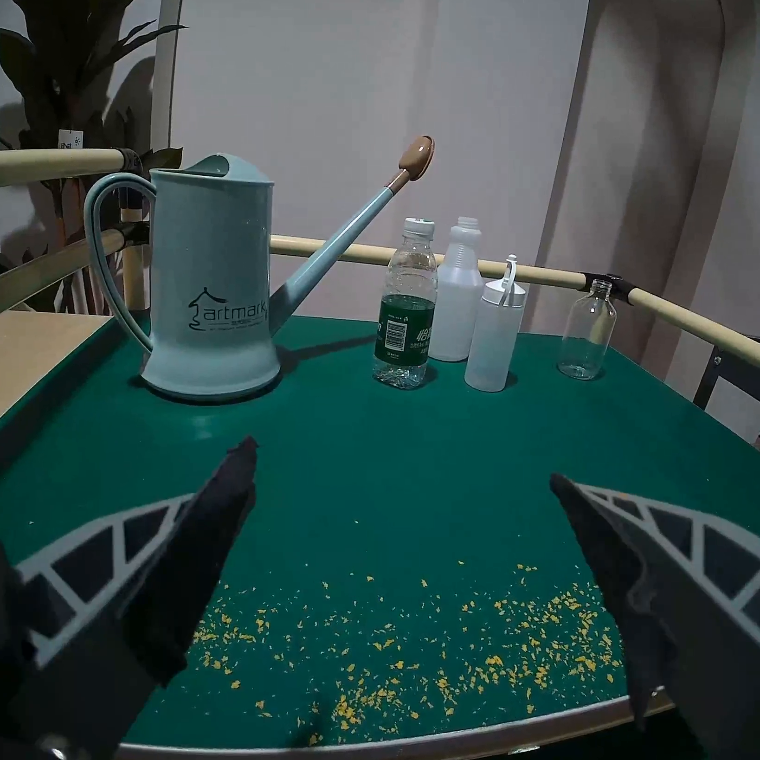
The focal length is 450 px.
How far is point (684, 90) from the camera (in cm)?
168.6
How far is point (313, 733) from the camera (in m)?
0.18
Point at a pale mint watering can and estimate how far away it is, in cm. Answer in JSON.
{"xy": [218, 317], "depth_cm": 40.0}
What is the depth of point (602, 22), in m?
1.53
